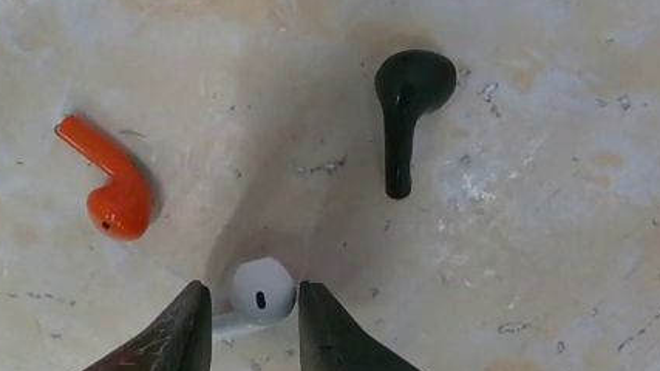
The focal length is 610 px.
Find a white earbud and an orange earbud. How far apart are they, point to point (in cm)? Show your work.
White earbud: at (265, 289), depth ≈ 14.7 cm
Orange earbud: at (121, 207), depth ≈ 14.0 cm
Difference across the image ≈ 3.9 cm
Depth difference = 14.7 - 14.0 = 0.7 cm
Total distance = √(difference across the image² + depth difference²) = √(3.9² + 0.7²) = 4.0 cm
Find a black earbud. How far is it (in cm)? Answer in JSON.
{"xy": [416, 79], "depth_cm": 12.2}
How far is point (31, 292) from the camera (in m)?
0.163
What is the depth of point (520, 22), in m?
0.126
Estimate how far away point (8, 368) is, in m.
0.172
